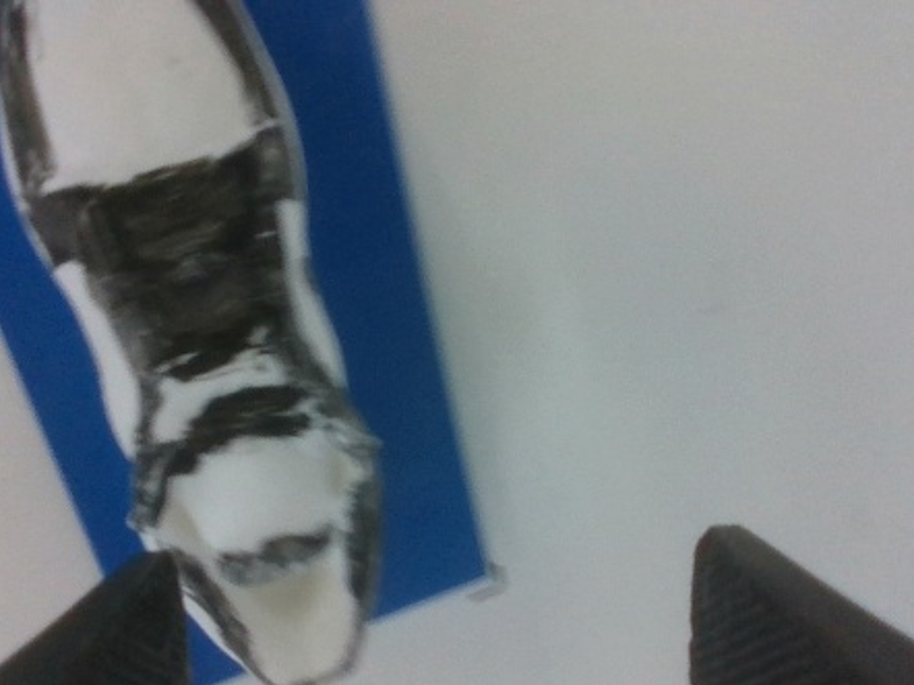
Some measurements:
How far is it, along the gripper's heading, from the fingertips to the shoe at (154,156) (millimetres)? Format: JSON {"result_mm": 58}
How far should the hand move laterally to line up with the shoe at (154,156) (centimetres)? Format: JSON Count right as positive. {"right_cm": -4.9}
